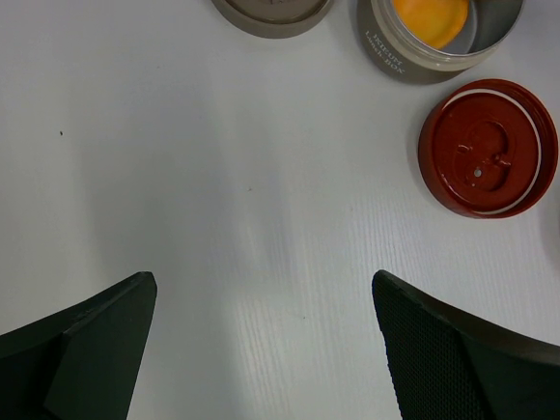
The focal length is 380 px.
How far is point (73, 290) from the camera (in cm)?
29.2
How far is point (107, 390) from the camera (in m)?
0.106
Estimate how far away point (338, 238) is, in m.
0.314
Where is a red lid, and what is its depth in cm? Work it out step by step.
Position in the image: (488, 145)
Endpoints: (488, 79), (488, 216)
Size in the image = 216 - 79 = 137 px
Real size ~ 11.6 cm
Depth = focal length * real size / size in the image = 380 * 11.6 / 137 = 32.2 cm
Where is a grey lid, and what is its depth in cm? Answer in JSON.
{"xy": [265, 18], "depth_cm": 30.1}
